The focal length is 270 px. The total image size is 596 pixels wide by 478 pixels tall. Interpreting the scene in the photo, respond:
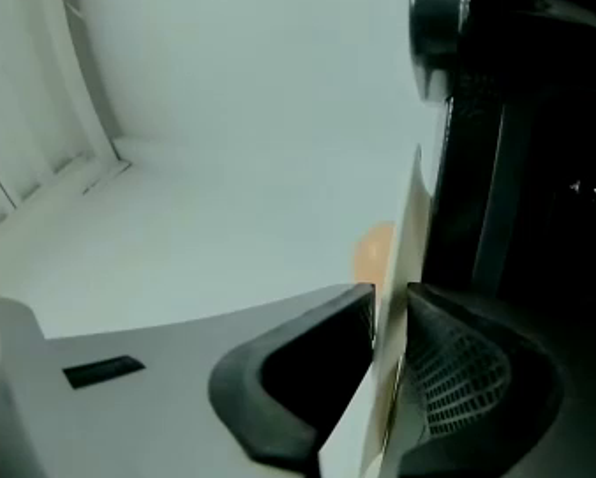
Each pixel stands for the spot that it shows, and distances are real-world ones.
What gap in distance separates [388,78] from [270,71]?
390 mm

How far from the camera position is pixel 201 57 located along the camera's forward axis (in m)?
0.846

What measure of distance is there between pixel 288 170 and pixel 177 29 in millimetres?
676

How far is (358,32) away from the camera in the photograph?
1.857ft

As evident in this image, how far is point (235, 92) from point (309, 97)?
29.5 cm

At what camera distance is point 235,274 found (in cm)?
92.3

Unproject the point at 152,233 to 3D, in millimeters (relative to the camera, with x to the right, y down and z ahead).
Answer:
(-590, 3, 1128)

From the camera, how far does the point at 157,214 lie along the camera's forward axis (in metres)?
1.199

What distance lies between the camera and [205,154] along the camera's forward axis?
1189mm

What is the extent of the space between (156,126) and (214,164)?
38.1cm

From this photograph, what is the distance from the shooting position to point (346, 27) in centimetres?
57.0

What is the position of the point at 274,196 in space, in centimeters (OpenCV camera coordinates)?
(-9.8, -16.6, 110.9)

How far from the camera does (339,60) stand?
0.650m

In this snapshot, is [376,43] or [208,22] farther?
[208,22]

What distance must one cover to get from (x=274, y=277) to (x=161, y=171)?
950mm

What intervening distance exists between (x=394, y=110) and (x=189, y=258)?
0.854 m

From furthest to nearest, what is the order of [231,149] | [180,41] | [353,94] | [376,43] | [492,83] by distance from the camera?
[231,149]
[180,41]
[353,94]
[376,43]
[492,83]

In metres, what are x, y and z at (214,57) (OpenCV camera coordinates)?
(-0.336, -0.594, 0.824)

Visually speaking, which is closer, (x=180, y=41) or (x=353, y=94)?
(x=353, y=94)

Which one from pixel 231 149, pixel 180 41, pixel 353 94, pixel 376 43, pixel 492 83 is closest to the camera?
pixel 492 83

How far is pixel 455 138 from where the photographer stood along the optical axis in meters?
0.083

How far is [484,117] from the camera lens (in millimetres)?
75

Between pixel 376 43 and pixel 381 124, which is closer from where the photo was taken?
pixel 376 43
